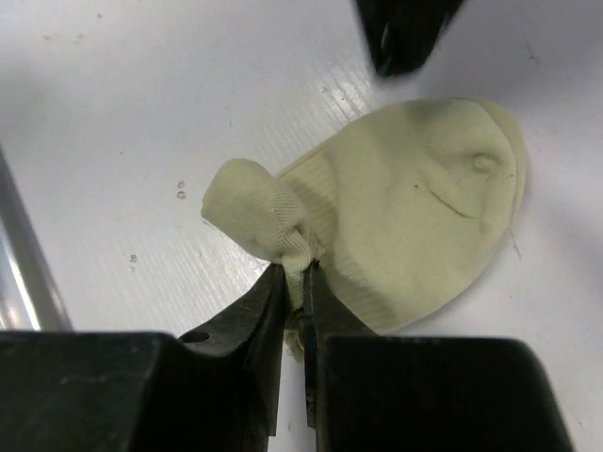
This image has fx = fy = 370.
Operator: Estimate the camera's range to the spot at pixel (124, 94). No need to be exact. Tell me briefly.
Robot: Approximately 194 millimeters.
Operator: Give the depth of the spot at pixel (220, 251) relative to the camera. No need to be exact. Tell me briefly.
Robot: The spot at pixel (220, 251) sits about 167 millimeters away.
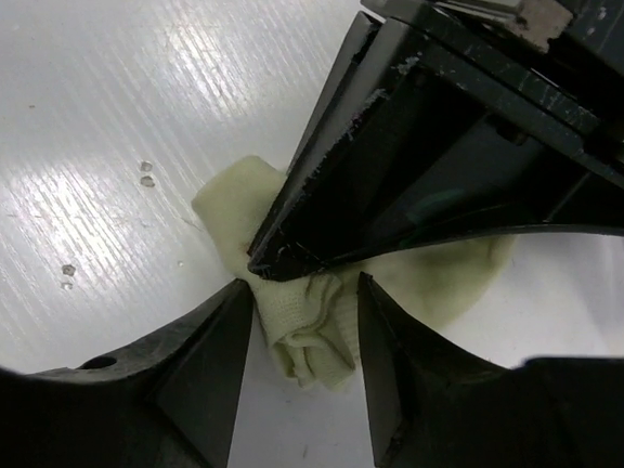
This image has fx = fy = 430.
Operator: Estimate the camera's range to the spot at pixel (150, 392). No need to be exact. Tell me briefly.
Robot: Approximately 62 millimeters.
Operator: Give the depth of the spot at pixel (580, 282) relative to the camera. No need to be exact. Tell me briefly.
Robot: The spot at pixel (580, 282) sits about 182 millimeters away.
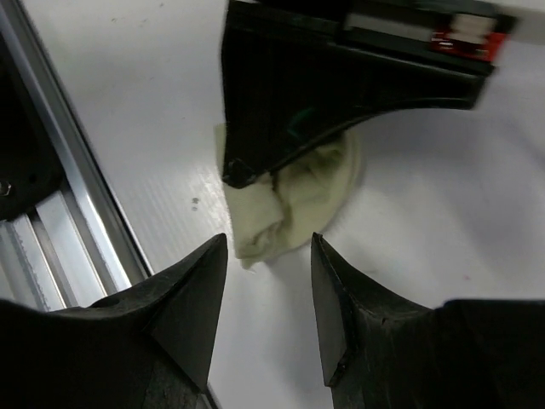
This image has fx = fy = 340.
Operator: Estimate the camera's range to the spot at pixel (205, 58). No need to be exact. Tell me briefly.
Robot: Approximately 220 millimeters.
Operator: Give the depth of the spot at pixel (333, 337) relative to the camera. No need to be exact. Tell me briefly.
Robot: The spot at pixel (333, 337) sits about 84 millimeters away.
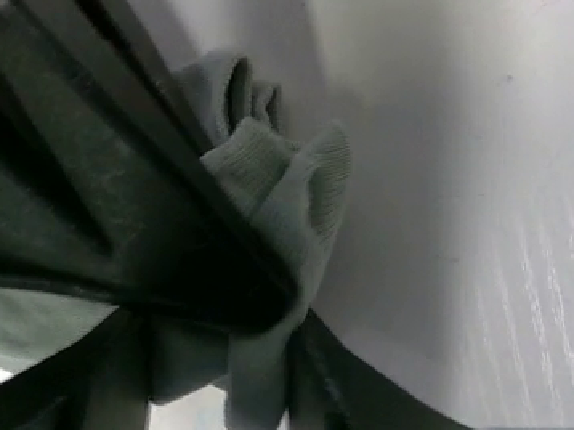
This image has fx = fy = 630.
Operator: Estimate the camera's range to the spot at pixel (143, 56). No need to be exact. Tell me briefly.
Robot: Approximately 121 millimeters.
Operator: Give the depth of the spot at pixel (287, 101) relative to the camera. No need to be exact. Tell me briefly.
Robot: The spot at pixel (287, 101) sits about 158 millimeters away.
